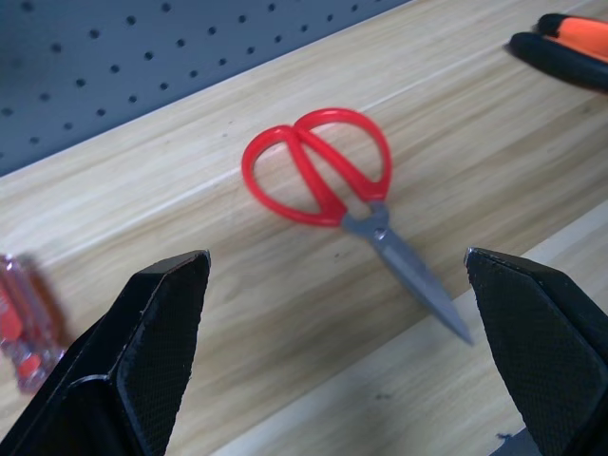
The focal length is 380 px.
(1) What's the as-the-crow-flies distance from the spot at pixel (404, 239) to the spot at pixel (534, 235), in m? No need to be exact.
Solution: About 0.06 m.
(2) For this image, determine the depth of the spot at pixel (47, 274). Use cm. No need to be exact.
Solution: The camera is 20 cm from the spot at pixel (47, 274).
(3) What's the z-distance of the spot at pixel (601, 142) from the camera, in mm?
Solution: Approximately 210 mm.
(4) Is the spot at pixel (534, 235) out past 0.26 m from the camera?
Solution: No.
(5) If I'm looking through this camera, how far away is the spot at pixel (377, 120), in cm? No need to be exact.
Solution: It's about 25 cm away.
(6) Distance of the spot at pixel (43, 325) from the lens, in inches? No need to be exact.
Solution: About 7 in from the camera.
